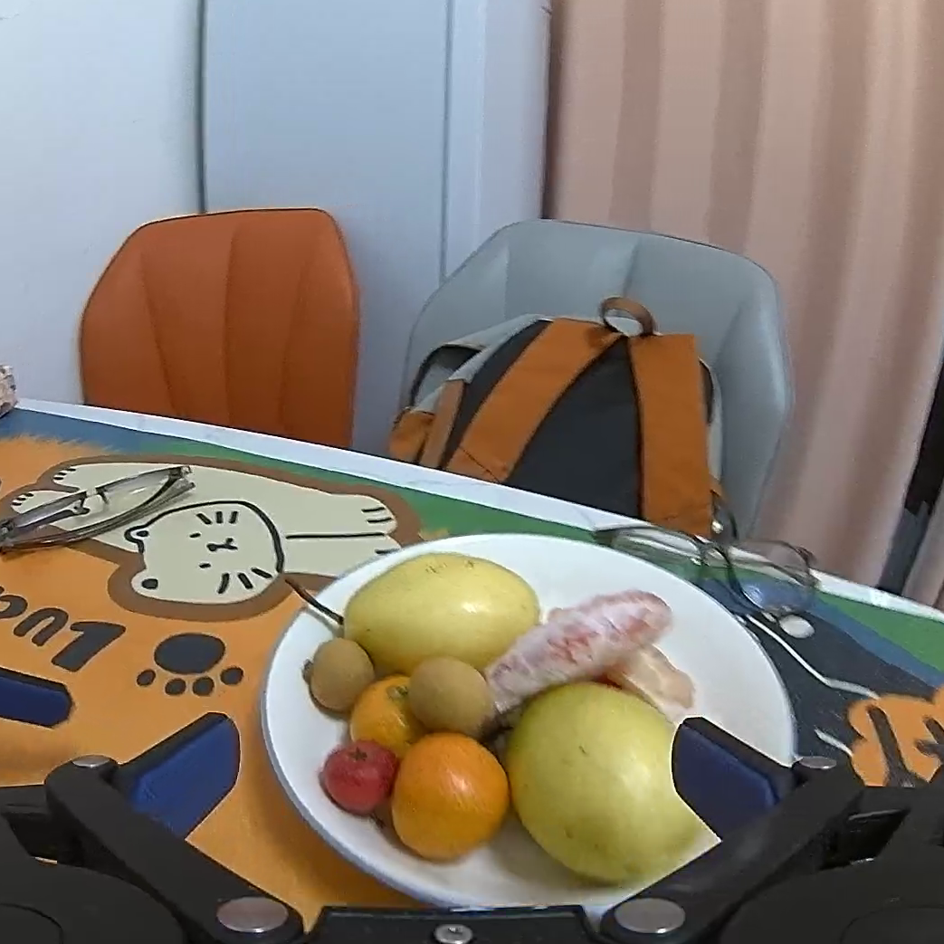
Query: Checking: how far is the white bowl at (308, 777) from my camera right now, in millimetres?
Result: 220
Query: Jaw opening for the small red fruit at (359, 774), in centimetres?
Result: 2.5
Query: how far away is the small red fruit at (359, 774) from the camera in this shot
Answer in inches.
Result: 8.4
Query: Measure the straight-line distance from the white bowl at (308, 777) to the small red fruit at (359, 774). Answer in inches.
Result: 0.8
